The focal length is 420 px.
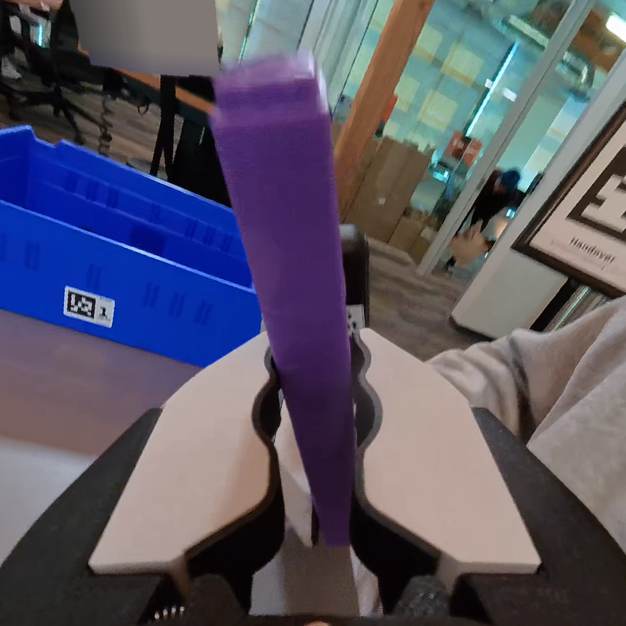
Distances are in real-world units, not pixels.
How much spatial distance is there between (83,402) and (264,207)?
0.307 metres

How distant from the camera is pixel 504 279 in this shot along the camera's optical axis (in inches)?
119.92

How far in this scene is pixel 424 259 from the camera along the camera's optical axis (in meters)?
4.266

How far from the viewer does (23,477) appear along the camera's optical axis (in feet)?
0.832

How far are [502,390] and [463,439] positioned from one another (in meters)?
0.374

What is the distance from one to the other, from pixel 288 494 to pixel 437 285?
425.8cm

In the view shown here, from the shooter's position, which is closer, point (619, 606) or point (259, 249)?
point (619, 606)

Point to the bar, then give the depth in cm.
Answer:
[290,244], 8.5 cm

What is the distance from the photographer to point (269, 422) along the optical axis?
0.332 ft

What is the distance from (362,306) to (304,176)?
20.2cm

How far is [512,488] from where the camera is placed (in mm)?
70

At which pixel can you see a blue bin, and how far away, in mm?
[42,244], 344 mm

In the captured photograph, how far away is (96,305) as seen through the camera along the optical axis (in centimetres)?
37.6

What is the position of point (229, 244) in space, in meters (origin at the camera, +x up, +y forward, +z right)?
(0.086, 0.560, -0.106)

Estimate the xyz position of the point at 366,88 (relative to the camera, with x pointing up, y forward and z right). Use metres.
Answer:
(1.320, 2.673, 0.333)

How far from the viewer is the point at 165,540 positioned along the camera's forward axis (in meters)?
0.063

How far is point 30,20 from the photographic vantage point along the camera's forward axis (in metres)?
2.980
